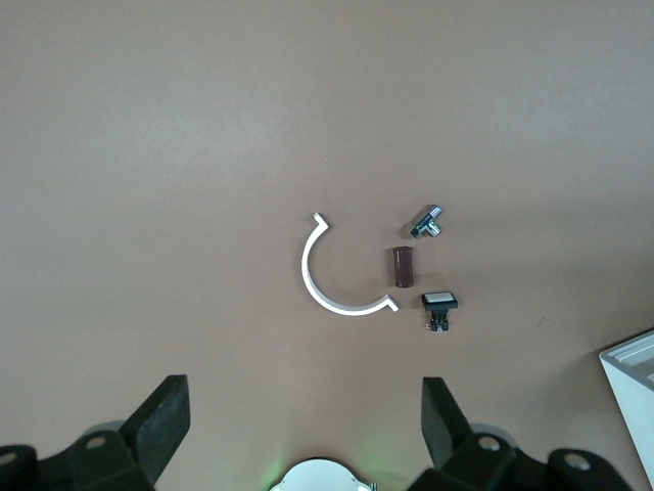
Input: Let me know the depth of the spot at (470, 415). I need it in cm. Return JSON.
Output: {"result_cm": 68.9}
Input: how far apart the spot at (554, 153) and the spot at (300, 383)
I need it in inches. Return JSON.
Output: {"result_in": 21.6}
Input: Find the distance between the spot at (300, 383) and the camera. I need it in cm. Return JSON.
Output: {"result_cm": 68.1}
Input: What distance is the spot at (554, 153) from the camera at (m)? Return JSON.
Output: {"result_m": 0.597}
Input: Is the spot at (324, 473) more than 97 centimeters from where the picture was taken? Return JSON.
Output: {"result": false}
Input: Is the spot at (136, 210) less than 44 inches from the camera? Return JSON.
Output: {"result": true}
